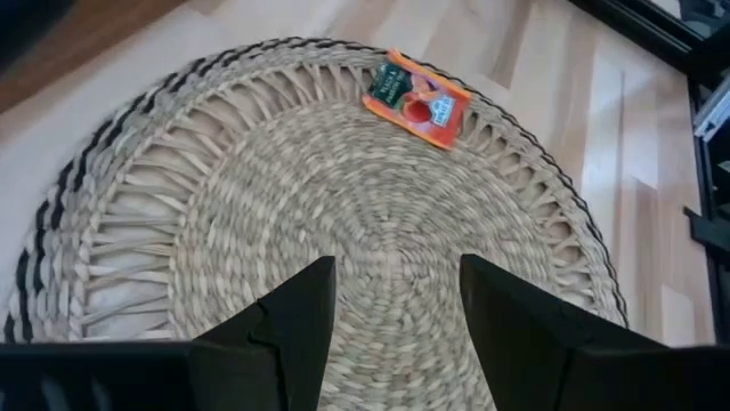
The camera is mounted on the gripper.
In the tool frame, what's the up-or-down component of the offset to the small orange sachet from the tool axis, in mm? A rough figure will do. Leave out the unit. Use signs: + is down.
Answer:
-40
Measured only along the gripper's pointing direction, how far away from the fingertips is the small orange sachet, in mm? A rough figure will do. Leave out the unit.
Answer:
200
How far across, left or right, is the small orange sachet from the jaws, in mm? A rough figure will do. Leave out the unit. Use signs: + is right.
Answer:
24
